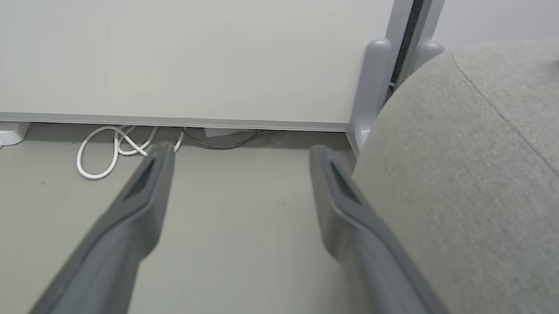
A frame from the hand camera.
Q: The spot at (426, 217) nearer to the lens than the spot at (13, 128)? Answer in JSON.
A: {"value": true}
Q: The spot at (361, 86) nearer to the lens than the spot at (230, 261)? Answer in JSON.
A: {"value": false}
Q: How far from the camera would you say the spot at (399, 56) is? (Unit: centimetres) Answer in JSON.
A: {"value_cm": 59.0}
Q: Please report the distance between the lens and the spot at (511, 29). (Unit: centimetres) Answer in JSON.
A: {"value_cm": 55.4}
